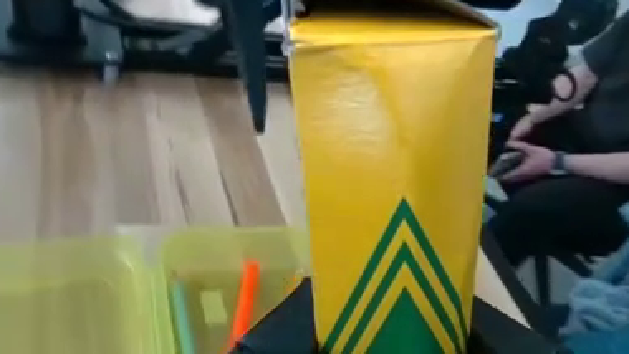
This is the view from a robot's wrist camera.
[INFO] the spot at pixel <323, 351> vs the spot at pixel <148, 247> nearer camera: the spot at pixel <323, 351>
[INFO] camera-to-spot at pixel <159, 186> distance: 43.8 cm
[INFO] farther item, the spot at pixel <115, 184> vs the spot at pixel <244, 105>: the spot at pixel <244, 105>
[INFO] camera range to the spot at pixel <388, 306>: 7.2 cm
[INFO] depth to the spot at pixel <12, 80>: 48.3 cm
